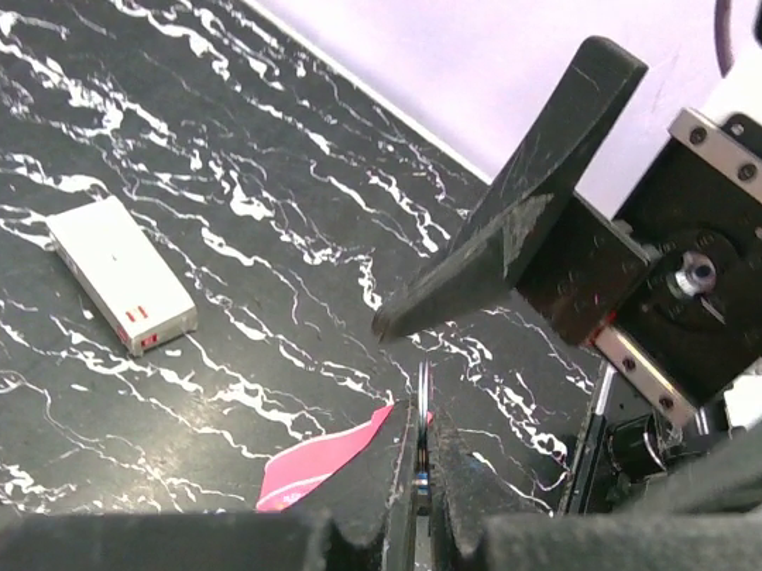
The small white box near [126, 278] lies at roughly 41.1 centimeters from the camera.
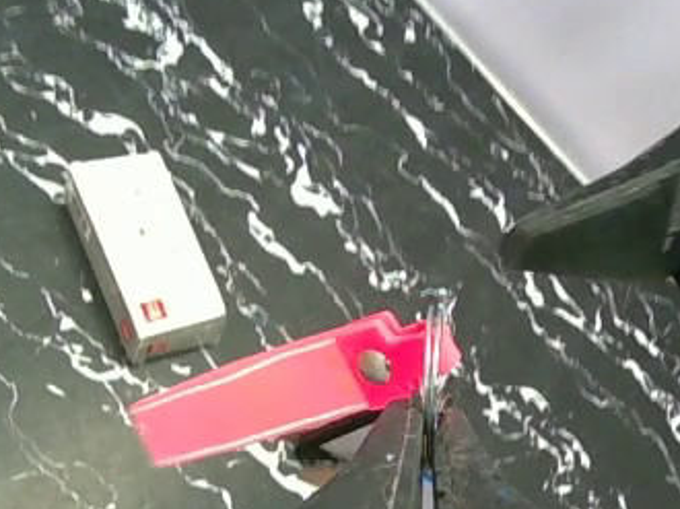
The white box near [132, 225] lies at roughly 45.7 centimeters from the camera.
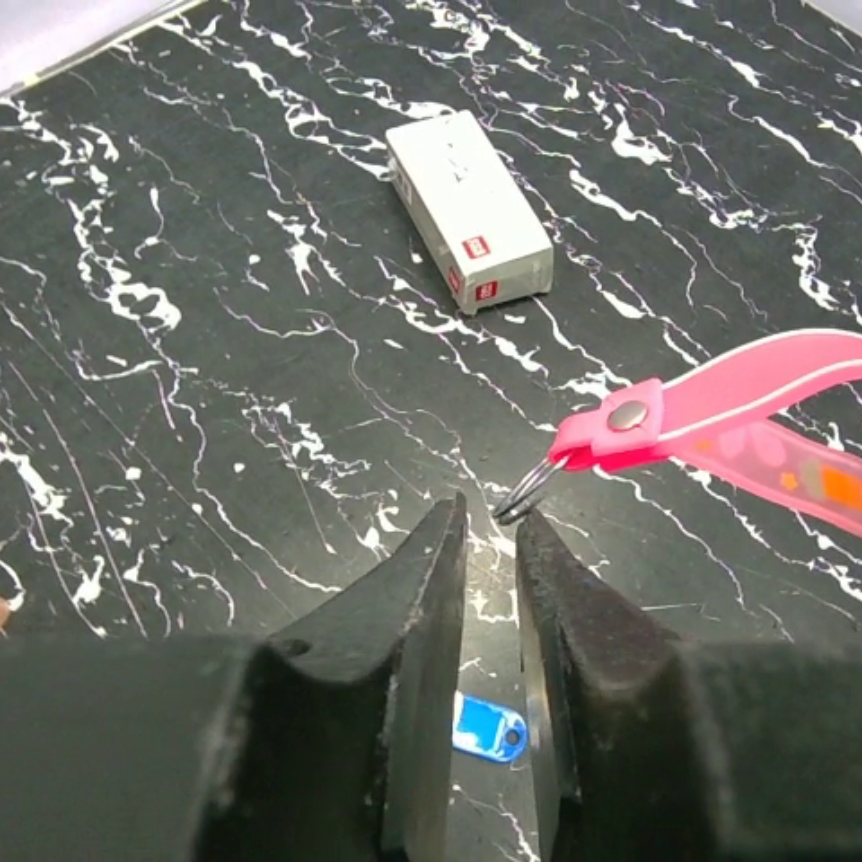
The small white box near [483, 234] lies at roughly 37.3 centimeters from the camera.
